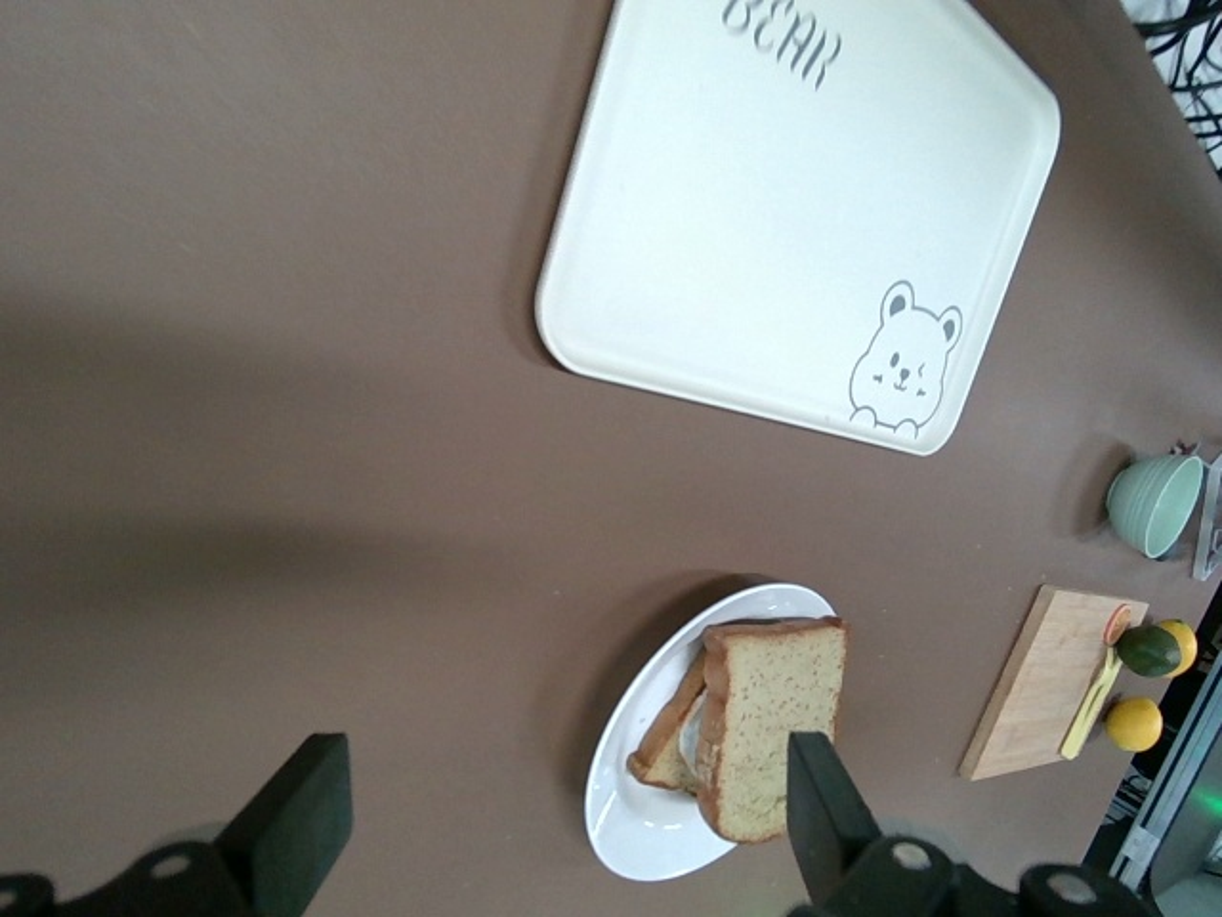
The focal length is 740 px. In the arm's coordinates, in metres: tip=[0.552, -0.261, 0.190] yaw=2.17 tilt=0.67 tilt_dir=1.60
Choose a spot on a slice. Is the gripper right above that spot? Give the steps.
Slice: at (774, 677)
Spot straight below the gripper: (333, 459)
Error right in the picture ≈ 0.222 m
Error up in the picture ≈ -0.187 m
Picture right, in the arm's axes = (cos(yaw), sin(yaw)) = (cos(2.17), sin(2.17)) = (-0.564, 0.826)
Picture up, in the arm's axes = (-sin(yaw), cos(yaw)) = (-0.826, -0.564)
Move = error right × picture right + error up × picture up = 0.222 × (-0.564, 0.826) + (-0.187) × (-0.826, -0.564) = (0.029, 0.289) m
Target = tip + move = (0.552, -0.261) + (0.029, 0.289) = (0.581, 0.028) m
Distance to move = √(0.029² + 0.289²) = 0.290 m
Lined up (within 0.02 m)? 0.290 ≥ 0.02, so no
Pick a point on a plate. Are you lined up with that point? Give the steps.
Plate: at (652, 835)
Spot straight below the gripper: (333, 459)
Error right in the picture ≈ 0.150 m
Error up in the picture ≈ -0.308 m
Picture right, in the arm's axes = (cos(yaw), sin(yaw)) = (cos(2.17), sin(2.17)) = (-0.564, 0.826)
Picture up, in the arm's axes = (-sin(yaw), cos(yaw)) = (-0.826, -0.564)
Move = error right × picture right + error up × picture up = 0.150 × (-0.564, 0.826) + (-0.308) × (-0.826, -0.564) = (0.170, 0.298) m
Target = tip + move = (0.552, -0.261) + (0.170, 0.298) = (0.722, 0.037) m
Distance to move = √(0.170² + 0.298²) = 0.343 m
Lined up (within 0.02 m)? 0.343 ≥ 0.02, so no
